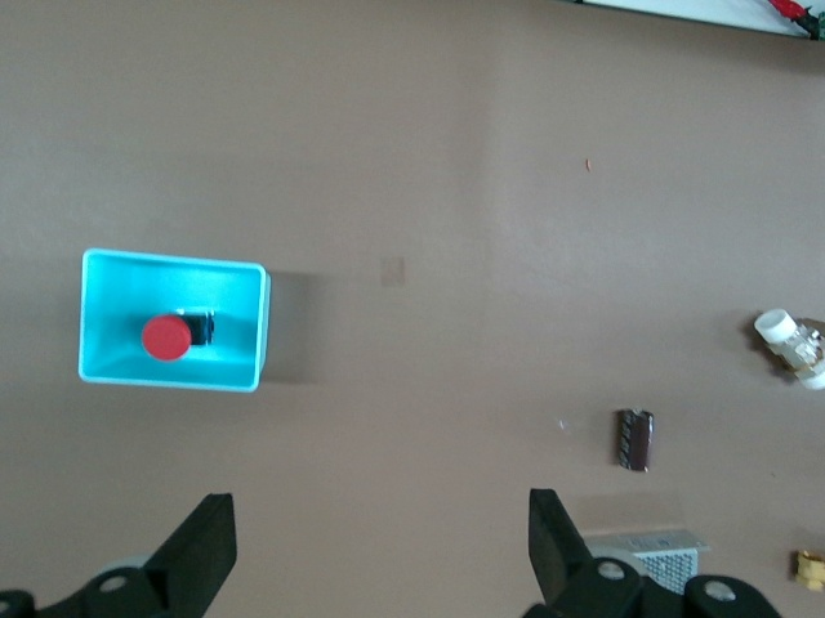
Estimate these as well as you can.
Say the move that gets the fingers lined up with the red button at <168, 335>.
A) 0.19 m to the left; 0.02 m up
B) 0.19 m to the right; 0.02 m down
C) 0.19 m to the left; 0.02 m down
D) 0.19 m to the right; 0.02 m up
A
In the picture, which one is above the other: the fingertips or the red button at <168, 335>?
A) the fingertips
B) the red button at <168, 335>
B
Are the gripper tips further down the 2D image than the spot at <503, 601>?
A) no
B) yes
A
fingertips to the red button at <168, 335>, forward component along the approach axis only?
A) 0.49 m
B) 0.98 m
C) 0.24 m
C
